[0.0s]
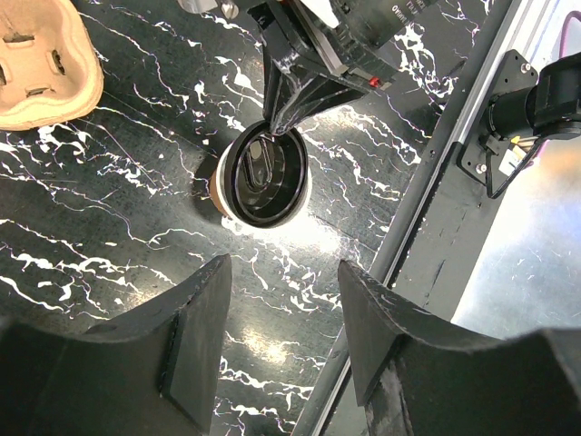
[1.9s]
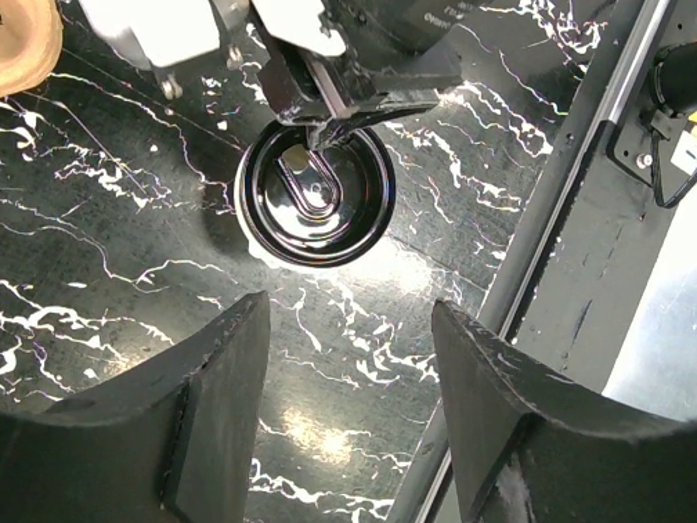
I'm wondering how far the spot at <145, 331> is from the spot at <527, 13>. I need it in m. approx. 0.402 meters
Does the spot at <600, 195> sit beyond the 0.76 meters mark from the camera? no
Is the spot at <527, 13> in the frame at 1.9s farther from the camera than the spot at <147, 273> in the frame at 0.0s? yes
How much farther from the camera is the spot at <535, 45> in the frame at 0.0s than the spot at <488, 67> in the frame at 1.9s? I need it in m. 0.097 meters
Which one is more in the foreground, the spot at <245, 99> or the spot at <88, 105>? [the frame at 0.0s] the spot at <88, 105>
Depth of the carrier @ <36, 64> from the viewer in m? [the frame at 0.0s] approx. 0.303 meters
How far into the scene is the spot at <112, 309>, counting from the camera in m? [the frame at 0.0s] approx. 0.360 meters
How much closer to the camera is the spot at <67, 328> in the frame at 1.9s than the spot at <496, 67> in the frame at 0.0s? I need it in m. 0.158 meters
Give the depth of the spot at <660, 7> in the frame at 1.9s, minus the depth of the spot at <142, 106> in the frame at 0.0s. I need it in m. 0.139 meters
